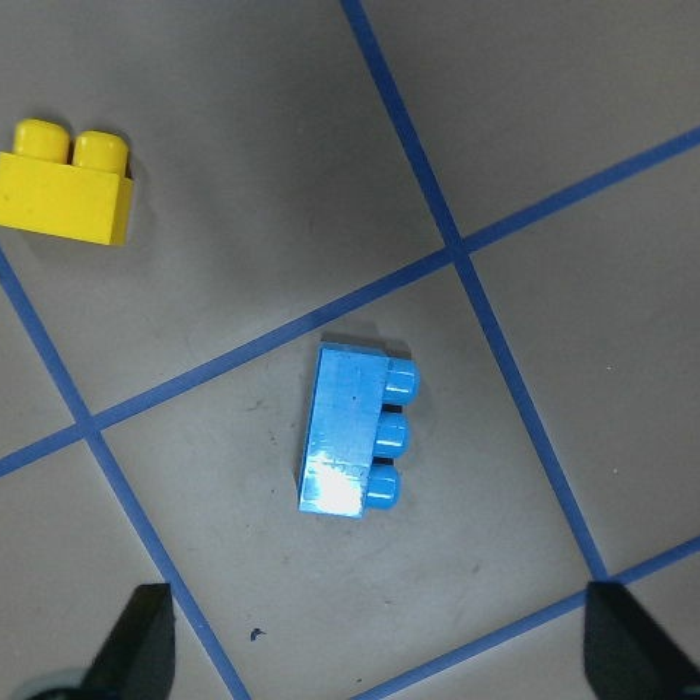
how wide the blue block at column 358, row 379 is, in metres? 0.058
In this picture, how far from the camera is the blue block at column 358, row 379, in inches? 14.6
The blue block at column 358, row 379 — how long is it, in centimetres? 9.5
